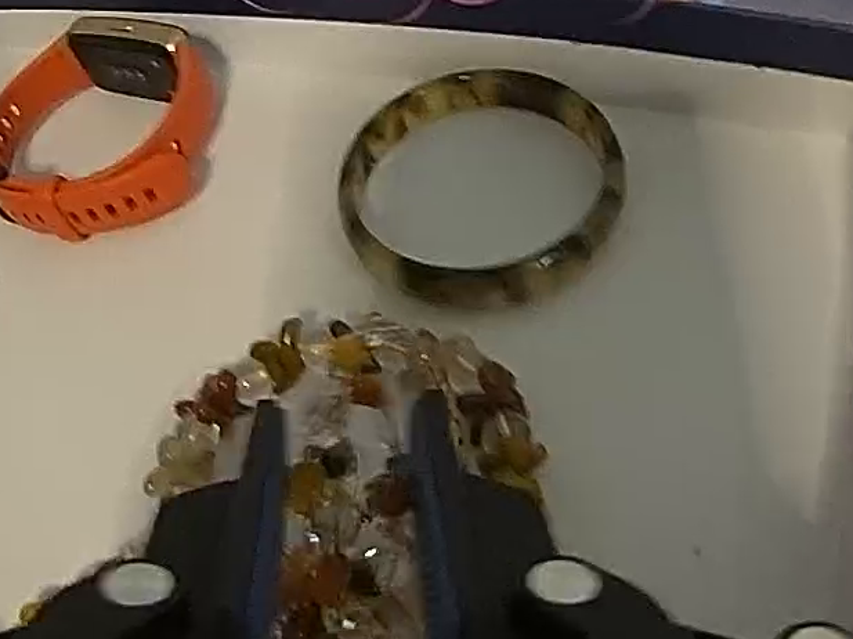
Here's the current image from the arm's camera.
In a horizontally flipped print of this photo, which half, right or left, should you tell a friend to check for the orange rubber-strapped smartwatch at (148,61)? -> Right
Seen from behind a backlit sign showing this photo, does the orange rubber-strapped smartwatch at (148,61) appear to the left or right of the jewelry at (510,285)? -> Right
